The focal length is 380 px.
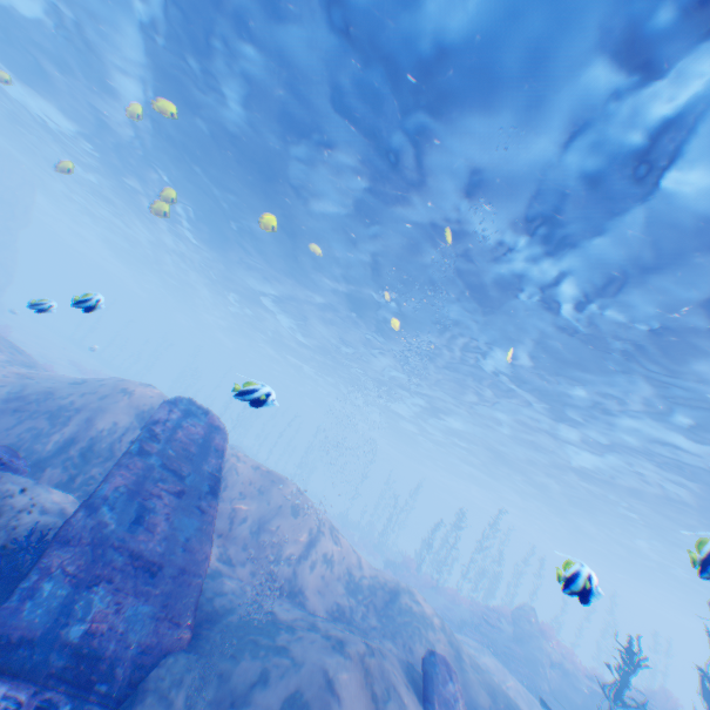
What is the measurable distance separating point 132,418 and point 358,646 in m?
8.25

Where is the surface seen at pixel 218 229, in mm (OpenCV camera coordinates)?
(-8548, -7907, 23382)

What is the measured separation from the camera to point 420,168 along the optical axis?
10.8m

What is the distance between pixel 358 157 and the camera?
38.7 ft

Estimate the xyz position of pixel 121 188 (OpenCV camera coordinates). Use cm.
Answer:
(-1678, -1200, 2669)

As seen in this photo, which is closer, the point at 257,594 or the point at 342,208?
the point at 257,594

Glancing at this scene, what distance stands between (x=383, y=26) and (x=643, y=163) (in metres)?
6.24

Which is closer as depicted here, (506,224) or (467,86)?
(467,86)

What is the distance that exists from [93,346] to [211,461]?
21.4 meters

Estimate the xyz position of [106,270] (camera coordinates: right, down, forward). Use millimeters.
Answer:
(-49915, -17037, 74870)

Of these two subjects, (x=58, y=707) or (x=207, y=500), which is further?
(x=207, y=500)

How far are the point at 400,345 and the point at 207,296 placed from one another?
28.4 metres

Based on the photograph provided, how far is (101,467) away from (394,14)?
486 inches

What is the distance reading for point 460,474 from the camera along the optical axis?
54.3 metres

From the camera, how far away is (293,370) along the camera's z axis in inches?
2157

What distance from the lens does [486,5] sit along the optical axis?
679 centimetres

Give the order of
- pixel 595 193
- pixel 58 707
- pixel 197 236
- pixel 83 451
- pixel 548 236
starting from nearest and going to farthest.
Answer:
pixel 58 707
pixel 595 193
pixel 83 451
pixel 548 236
pixel 197 236

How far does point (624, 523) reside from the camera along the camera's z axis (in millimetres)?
30843

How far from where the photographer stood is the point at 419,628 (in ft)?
32.0

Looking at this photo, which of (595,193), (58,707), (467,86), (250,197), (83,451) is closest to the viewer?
(58,707)

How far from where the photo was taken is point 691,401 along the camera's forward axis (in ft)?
43.7

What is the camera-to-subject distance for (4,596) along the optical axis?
5608 millimetres

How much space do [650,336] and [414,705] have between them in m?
11.7
